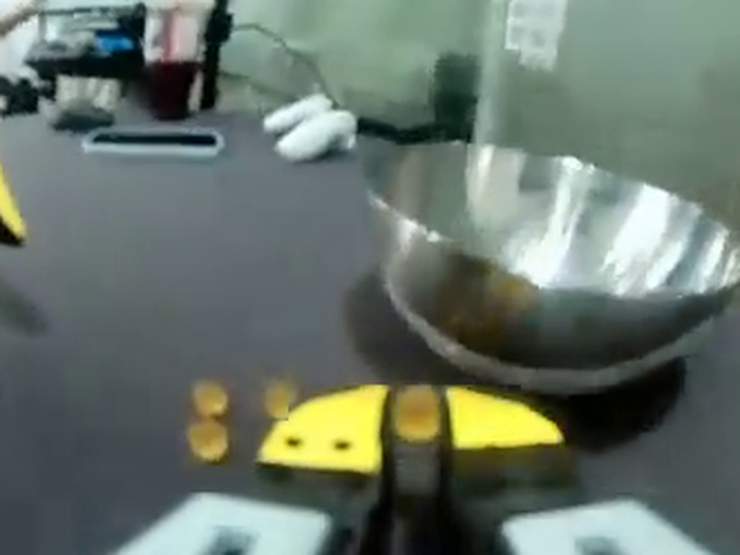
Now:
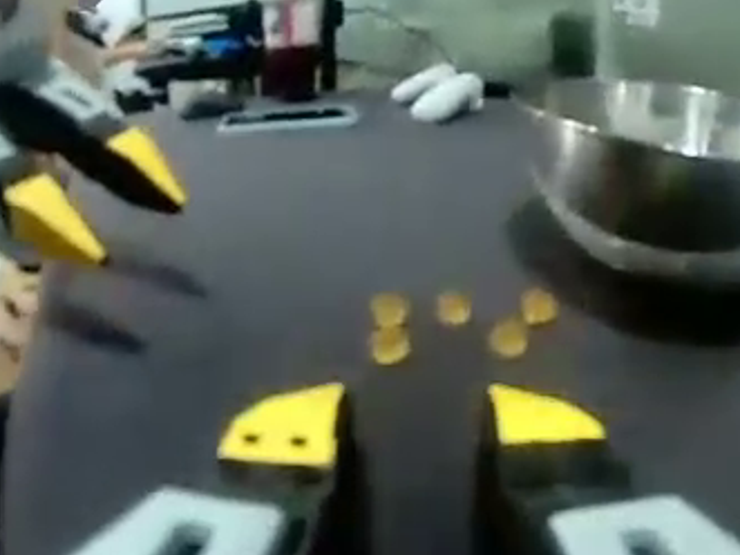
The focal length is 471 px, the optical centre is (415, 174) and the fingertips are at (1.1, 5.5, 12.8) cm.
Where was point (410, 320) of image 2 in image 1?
[229, 413]
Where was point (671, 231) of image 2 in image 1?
[511, 348]
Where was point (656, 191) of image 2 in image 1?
[492, 311]
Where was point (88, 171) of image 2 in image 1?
out of view
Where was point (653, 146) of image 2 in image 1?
[501, 261]
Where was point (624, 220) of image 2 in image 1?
[461, 329]
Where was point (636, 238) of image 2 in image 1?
[474, 349]
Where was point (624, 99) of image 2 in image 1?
[488, 173]
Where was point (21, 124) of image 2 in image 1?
out of view
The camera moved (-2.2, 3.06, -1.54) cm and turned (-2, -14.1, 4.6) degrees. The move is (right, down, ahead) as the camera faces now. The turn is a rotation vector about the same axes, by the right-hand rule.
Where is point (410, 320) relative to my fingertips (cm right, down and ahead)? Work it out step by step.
Match in image 1: (229, 413)
Lens distortion: too large to triangulate
Depth: about 20.2 cm
Right of the camera: about -0.2 cm
Down from the camera: about 6.5 cm
From the fingertips = (right, down, depth) - fingertips = (-0.2, 6.5, 20.2) - (1.1, 5.5, 12.8) = (-1.3, 1.0, 7.4) cm
Between the fingers? no
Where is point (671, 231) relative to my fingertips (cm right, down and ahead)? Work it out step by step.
Match in image 1: (511, 348)
Lens distortion: large, but it has little effect on this depth
Corrected for the turn = (511, 348) rotated by (2, 14.1, -4.6) degrees = (653, 330)
Disparity in y = 330 - 231 = 99 px
Pixels from centre = 330 - 174 = 156 px
Depth = (focal length * move down - pixels from centre * move ahead) / disparity = (471 * 3.06 - 156 * (-1.54)) / 99 = (1441.26 - (-240.24)) / 99 = 1681.5 / 99 = 17.0 cm
Right of the camera: about 10.4 cm
Down from the camera: about 2.3 cm
From the fingertips = (right, down, depth) - fingertips = (10.4, 2.3, 17.0) - (1.1, 5.5, 12.8) = (9.3, -3.2, 4.2) cm
Between the fingers? no
